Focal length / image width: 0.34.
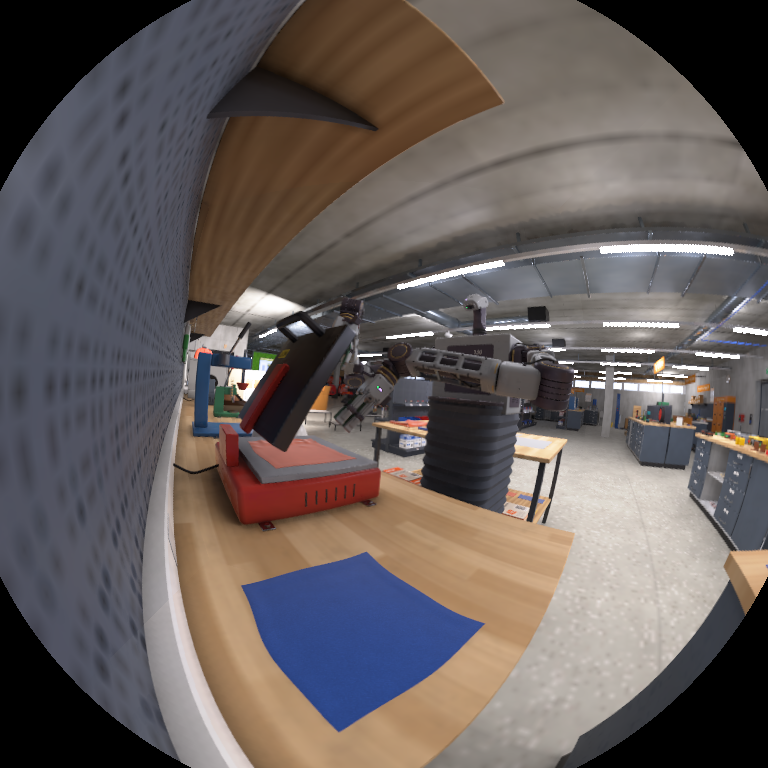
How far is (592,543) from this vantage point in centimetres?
140.1

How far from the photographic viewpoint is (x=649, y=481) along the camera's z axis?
2411mm

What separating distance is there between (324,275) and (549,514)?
4.873 metres

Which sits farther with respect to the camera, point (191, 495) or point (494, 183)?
point (494, 183)

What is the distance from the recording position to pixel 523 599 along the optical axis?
0.242 metres

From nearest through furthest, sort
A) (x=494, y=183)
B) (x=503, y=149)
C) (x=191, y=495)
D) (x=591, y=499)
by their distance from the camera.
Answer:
(x=191, y=495) < (x=503, y=149) < (x=494, y=183) < (x=591, y=499)

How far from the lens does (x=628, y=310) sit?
3.345 meters

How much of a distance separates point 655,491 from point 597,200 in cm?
386.3

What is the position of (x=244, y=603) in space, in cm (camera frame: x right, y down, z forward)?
(-17.7, 27.8, 21.0)

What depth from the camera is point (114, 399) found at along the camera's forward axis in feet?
0.478

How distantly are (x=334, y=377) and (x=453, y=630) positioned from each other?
2014.7 cm

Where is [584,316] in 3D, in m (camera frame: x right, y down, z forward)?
(4.392, -1.479, 4.350)

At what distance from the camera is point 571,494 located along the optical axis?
2539 mm

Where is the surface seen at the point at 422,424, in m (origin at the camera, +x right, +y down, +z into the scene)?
(0.367, 0.386, 2.428)

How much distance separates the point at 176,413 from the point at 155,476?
0.855 meters

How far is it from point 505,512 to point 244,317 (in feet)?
28.601

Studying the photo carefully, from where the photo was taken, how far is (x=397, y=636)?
199 millimetres

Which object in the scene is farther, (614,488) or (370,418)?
(370,418)

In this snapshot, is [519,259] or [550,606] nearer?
[550,606]

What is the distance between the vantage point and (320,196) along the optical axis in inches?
18.99

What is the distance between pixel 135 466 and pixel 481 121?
234.8 centimetres

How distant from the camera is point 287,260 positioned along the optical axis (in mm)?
3667

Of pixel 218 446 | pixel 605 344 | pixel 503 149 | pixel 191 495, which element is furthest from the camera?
pixel 605 344
